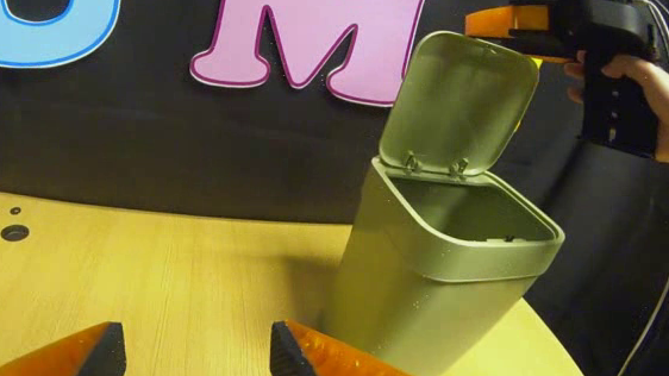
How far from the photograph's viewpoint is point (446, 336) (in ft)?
1.26

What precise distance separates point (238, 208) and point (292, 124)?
0.688 ft

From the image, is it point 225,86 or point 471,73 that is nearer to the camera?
point 471,73

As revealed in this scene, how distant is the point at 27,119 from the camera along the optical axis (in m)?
0.43

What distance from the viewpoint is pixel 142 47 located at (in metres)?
0.43

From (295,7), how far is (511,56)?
0.30 meters

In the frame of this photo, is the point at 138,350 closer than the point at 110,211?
Yes

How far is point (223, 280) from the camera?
1.812ft

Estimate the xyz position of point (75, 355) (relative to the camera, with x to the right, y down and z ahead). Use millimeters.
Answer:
(-82, 70, 98)

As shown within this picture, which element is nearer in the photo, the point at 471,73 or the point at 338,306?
the point at 471,73

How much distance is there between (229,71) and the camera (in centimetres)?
50.4

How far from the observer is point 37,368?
0.08 meters

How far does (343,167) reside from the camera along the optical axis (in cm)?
68.7

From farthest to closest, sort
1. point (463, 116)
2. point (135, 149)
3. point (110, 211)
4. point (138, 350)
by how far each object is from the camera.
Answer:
point (110, 211) → point (135, 149) → point (463, 116) → point (138, 350)

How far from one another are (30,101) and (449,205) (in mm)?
652

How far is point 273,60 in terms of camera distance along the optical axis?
1.698ft

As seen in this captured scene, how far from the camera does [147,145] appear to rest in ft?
1.76

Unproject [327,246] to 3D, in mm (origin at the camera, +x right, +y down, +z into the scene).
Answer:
(-8, 124, 712)

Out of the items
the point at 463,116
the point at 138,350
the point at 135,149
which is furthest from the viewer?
the point at 135,149

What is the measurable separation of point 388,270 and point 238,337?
23.1 centimetres

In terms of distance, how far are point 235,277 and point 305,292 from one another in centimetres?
11.3

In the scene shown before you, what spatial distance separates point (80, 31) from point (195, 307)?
0.47 m

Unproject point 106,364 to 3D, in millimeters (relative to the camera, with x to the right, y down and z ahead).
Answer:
(-73, 75, 104)
